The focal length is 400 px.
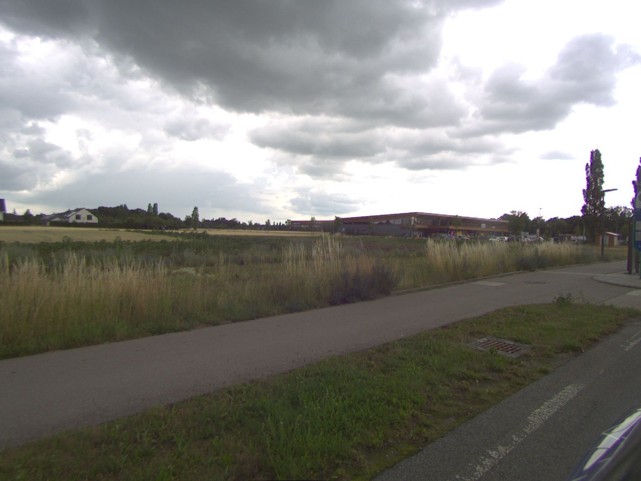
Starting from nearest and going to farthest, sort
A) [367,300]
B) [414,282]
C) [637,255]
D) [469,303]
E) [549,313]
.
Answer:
[549,313] < [469,303] < [367,300] < [414,282] < [637,255]

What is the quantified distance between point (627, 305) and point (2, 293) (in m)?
11.3

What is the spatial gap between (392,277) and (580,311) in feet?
13.5

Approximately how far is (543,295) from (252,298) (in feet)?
23.4

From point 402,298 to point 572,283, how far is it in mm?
6147

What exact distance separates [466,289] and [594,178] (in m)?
81.9

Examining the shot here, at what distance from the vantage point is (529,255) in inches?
681

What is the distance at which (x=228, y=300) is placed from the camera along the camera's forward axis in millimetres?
8035

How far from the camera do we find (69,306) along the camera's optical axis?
5807 millimetres

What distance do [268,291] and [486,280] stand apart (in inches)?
319

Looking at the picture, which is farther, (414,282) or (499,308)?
(414,282)

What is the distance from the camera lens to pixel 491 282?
41.9 feet

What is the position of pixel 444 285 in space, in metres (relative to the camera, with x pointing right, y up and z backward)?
(3.65, -1.28, -12.08)

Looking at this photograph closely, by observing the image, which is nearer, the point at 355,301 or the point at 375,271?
the point at 355,301

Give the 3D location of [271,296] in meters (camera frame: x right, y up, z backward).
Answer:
(-1.09, -1.16, -8.67)

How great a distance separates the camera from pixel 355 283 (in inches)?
381

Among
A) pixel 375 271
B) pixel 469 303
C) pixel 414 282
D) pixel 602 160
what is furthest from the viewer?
pixel 602 160

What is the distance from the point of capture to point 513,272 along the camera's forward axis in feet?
51.8

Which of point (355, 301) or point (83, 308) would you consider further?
point (355, 301)

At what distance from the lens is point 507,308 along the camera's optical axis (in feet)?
27.0

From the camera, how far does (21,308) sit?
5376mm

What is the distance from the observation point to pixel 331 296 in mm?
9253

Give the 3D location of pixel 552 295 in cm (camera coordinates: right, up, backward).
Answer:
(572, -130, -1026)
